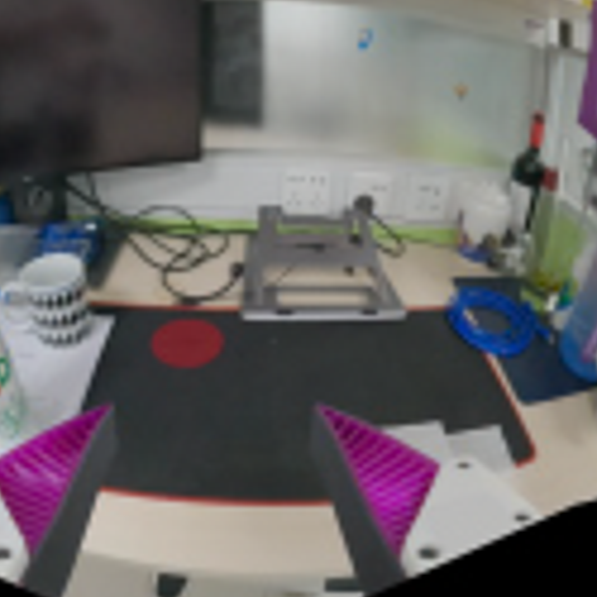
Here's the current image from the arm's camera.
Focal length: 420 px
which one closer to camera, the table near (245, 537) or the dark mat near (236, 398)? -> the table
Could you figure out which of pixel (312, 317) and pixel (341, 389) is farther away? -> pixel (312, 317)
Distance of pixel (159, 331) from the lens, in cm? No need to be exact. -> 51 cm
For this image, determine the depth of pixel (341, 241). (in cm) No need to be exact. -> 72 cm
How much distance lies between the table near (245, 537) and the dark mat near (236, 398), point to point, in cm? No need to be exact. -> 16 cm
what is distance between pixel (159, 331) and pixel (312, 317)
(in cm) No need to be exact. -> 20 cm
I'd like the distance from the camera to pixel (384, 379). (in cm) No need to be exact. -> 49 cm
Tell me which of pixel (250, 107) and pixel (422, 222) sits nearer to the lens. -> pixel (250, 107)
